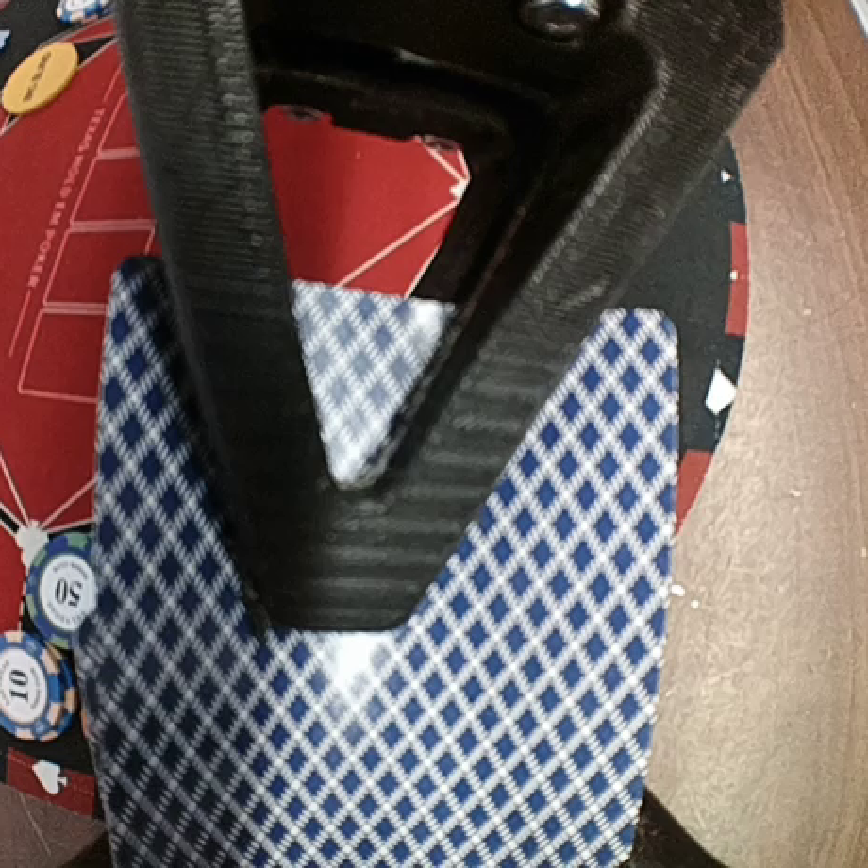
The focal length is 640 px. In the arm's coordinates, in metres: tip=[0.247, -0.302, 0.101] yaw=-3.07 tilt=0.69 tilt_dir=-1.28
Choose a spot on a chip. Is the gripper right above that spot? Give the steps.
Chip: pixel (61, 584)
Spot straight below the gripper: (397, 763)
Error right in the picture ≈ -0.132 m
Error up in the picture ≈ 0.025 m
Picture right, in the arm's axes = (cos(yaw), sin(yaw)) = (cos(-3.07), sin(-3.07)) = (-0.997, -0.072)
Picture up, in the arm's axes = (-sin(yaw), cos(yaw)) = (0.072, -0.997)
Move = error right × picture right + error up × picture up = -0.132 × (-0.997, -0.072) + 0.025 × (0.072, -0.997) = (0.133, -0.015) m
Target = tip + move = (0.247, -0.302) + (0.133, -0.015) = (0.380, -0.317) m
Length of the move = √(0.133² + (-0.015)²) = 0.134 m
Lined up (within 0.02 m)? 0.134 ≥ 0.02, so no
